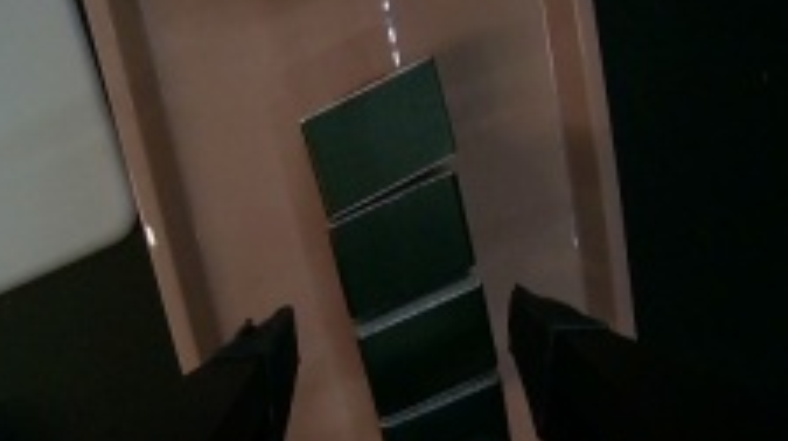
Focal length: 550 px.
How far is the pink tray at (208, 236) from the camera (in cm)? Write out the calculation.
True span ≈ 16.0 cm
Edge pixels: (157, 272), (618, 206)
Apparent span = √((618 - 157)² + (272 - 206)²) = 466 px
Depth = focal length × true span / apparent span = 550 × 16.0 / 466 = 18.9 cm
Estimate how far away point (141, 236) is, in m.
0.181
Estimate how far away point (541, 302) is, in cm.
12.7
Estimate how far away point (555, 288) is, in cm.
20.5
